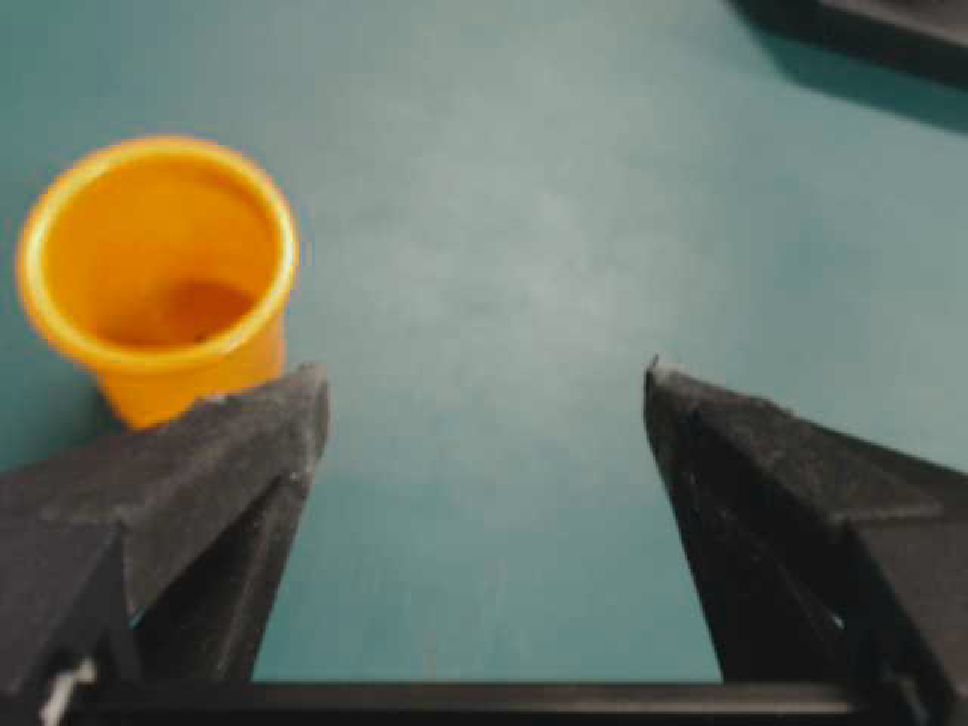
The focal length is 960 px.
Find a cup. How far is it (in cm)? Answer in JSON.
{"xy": [158, 257], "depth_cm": 26.2}
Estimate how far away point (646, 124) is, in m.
0.334
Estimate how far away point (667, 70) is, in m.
0.346
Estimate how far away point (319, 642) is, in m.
0.247
